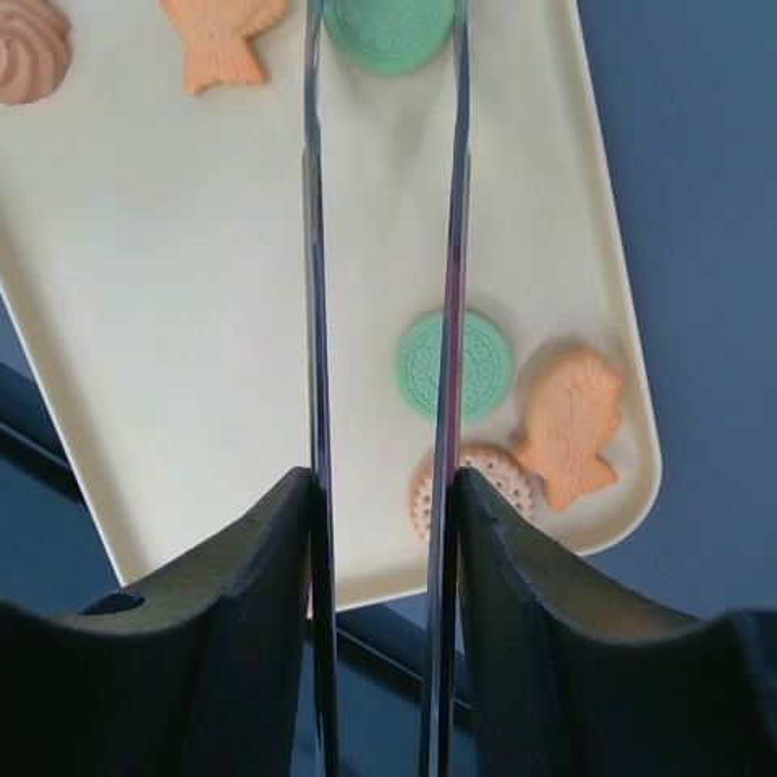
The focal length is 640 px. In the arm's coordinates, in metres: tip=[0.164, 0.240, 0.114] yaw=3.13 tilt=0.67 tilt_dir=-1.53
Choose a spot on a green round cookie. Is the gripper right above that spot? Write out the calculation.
Green round cookie: at (389, 36)
Spot straight below the gripper: (398, 397)
Gap right in the image ≈ -0.004 m
Gap up in the image ≈ 0.124 m
Image right, in the arm's axes = (cos(yaw), sin(yaw)) = (cos(3.13), sin(3.13)) = (-1.000, 0.012)
Image up, in the arm's axes = (-sin(yaw), cos(yaw)) = (-0.012, -1.000)
Move = gap right × image right + gap up × image up = -0.004 × (-1.000, 0.012) + 0.124 × (-0.012, -1.000) = (0.003, -0.124) m
Goal = tip + move = (0.164, 0.240) + (0.003, -0.124) = (0.167, 0.116) m
Distance to move = √(0.003² + (-0.124)²) = 0.124 m
Lined up (within 0.02 m)? 0.124 ≥ 0.02, so no
